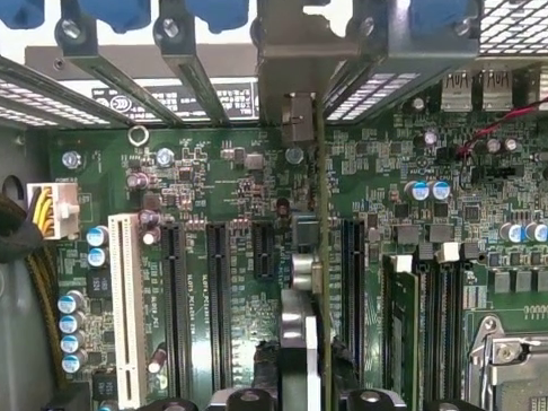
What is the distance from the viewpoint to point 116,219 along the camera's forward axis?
189mm

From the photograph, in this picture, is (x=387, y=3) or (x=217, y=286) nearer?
(x=387, y=3)

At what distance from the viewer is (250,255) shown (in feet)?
0.68

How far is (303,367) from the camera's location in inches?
5.17

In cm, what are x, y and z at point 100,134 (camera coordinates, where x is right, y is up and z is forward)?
(-7.8, 3.2, 20.1)

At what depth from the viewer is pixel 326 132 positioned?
0.20 metres

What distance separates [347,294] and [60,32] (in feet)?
0.52

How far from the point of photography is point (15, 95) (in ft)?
0.42

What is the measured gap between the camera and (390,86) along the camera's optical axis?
125 millimetres

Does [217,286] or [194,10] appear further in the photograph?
[217,286]

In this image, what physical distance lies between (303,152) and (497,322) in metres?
0.12

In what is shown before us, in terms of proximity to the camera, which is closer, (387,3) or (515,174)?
(387,3)

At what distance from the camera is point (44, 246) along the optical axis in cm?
19.1

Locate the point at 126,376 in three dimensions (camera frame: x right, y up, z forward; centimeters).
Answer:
(-6.5, -7.6, 19.3)

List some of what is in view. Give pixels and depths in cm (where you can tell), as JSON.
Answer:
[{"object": "motherboard", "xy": [236, 230], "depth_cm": 20.5}, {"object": "gpu", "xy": [305, 399]}, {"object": "little capacitors", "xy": [71, 326], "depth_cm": 19.6}, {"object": "RAM", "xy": [403, 322], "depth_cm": 18.6}, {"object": "CPU socket", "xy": [539, 372], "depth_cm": 20.7}]

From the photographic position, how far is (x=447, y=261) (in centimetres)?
19.1

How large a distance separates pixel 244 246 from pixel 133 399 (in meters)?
0.08

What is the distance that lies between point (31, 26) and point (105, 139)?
0.12m
